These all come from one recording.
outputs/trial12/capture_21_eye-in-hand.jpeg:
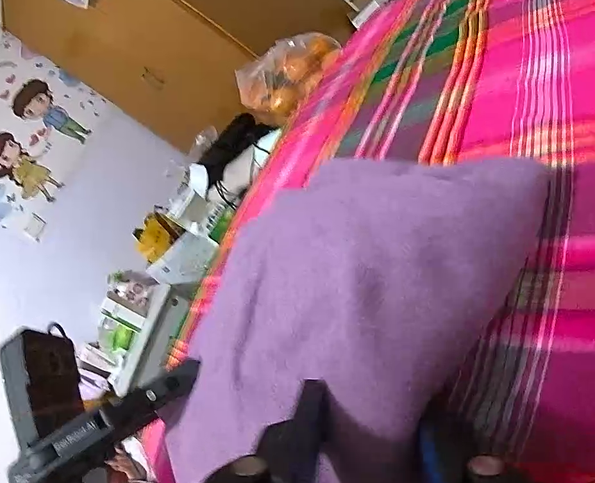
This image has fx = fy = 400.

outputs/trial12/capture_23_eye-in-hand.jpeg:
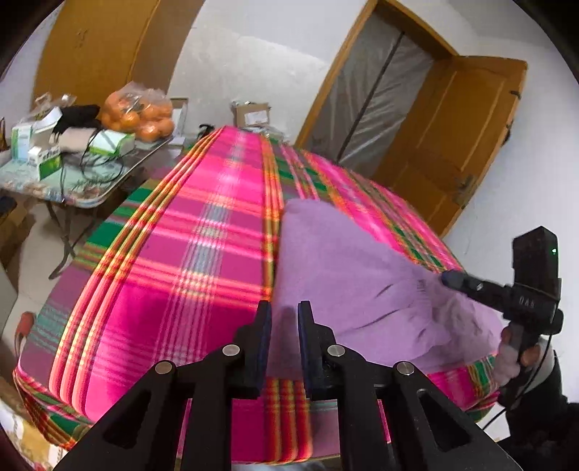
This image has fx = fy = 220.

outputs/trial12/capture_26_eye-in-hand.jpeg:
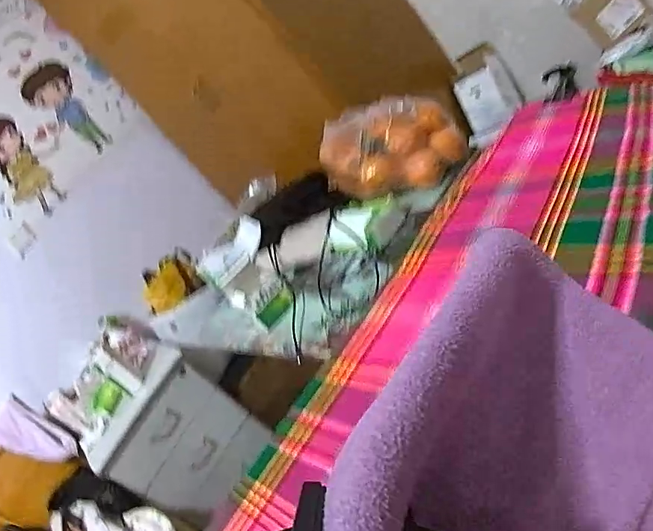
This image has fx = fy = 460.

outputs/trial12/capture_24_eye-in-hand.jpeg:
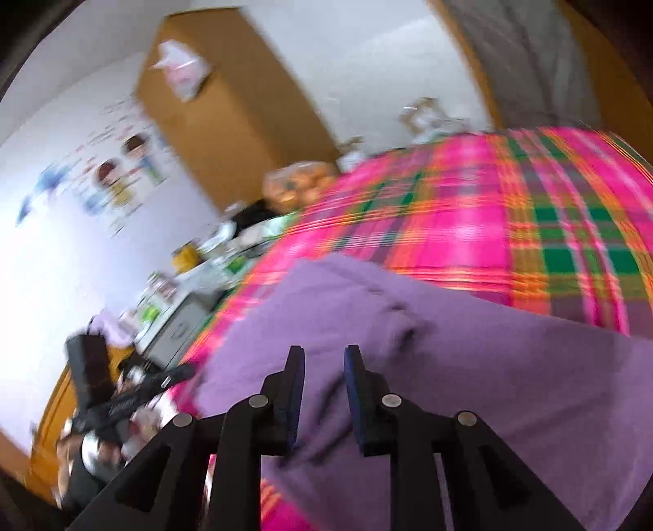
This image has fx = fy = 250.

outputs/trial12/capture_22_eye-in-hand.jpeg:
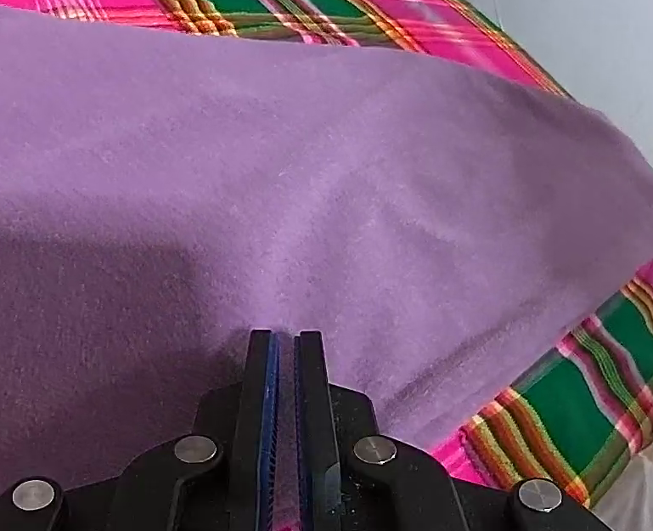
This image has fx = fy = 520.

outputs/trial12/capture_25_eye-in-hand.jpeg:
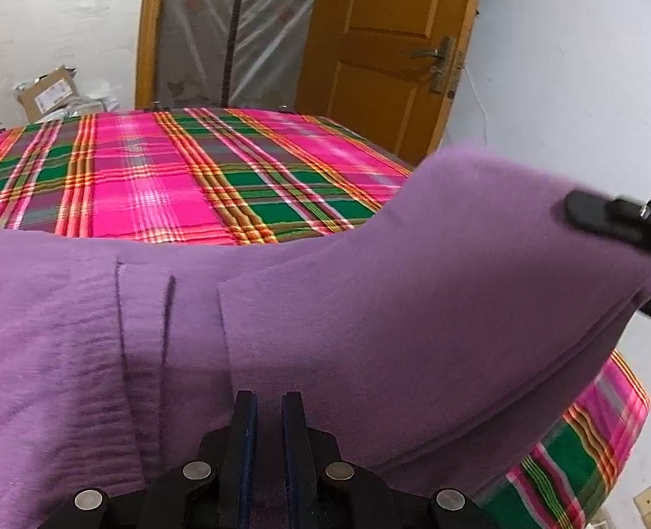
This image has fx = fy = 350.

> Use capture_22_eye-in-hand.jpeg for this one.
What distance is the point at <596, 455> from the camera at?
About 167 mm from the camera.
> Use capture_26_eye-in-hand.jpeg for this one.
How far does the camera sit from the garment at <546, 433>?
138 mm.
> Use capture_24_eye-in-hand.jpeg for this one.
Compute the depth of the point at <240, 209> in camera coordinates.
Estimated at 1018 mm.
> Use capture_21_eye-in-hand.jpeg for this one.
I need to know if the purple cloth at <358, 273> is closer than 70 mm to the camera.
Nope.
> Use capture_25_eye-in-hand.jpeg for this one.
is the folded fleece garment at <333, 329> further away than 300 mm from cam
Nope.
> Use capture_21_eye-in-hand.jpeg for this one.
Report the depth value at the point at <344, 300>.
The depth is 128 mm.
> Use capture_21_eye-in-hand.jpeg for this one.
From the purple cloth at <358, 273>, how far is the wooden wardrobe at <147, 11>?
About 1319 mm.
